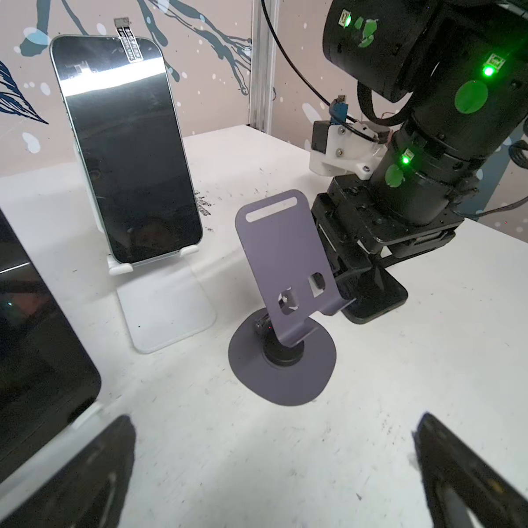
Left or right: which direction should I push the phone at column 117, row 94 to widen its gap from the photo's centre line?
Left.
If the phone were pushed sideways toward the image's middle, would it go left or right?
Right.
